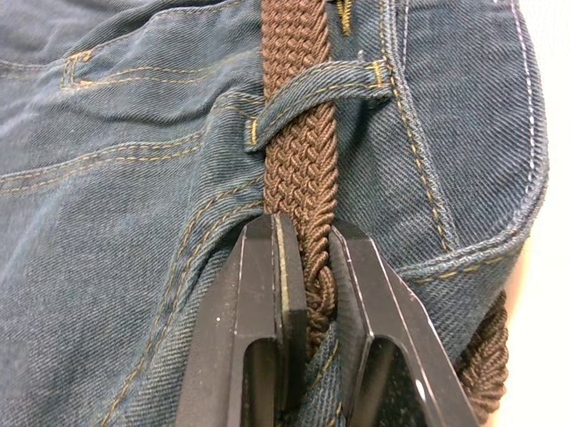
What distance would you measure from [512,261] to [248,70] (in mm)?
102

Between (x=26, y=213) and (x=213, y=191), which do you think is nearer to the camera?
(x=213, y=191)

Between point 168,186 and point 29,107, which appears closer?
point 168,186

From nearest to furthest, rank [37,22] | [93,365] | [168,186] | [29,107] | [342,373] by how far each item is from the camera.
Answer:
[342,373] < [93,365] < [168,186] < [29,107] < [37,22]

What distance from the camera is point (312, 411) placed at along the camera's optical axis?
0.073 metres

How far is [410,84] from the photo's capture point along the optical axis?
0.100 meters

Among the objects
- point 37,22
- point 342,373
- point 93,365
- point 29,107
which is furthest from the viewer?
point 37,22

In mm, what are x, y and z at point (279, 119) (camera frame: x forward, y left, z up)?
(111, 1, 29)

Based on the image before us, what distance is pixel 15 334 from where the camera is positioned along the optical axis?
0.102m

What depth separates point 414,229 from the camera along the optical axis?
0.271ft

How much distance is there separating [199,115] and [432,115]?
0.083m

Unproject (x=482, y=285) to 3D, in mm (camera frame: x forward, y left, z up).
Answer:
(77, -45, -16)

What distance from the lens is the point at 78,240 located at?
0.116m

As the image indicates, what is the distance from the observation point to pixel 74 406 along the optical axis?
0.295 ft

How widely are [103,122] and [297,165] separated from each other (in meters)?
0.093

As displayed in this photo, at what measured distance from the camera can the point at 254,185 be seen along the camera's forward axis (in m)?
0.104

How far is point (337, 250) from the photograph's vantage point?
3.29 inches

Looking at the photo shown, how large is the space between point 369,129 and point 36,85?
6.95 inches

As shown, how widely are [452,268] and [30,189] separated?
0.503ft

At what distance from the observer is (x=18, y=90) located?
0.607 feet

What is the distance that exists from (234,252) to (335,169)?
0.136ft

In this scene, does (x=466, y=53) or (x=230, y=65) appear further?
(x=230, y=65)

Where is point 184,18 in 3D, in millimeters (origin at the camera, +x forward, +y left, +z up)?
(157, 44, 88)
